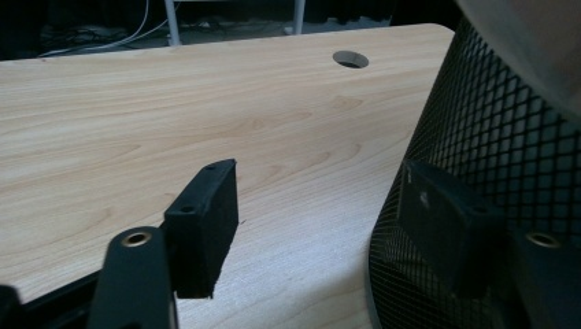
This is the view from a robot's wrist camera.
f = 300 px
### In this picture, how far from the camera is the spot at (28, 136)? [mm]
241

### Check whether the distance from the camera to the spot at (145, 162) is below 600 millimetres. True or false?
True

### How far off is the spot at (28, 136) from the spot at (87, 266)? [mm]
141

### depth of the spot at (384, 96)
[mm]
345

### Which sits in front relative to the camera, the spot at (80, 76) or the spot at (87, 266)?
spot at (87, 266)

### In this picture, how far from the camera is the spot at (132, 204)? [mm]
208

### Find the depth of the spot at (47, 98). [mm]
276

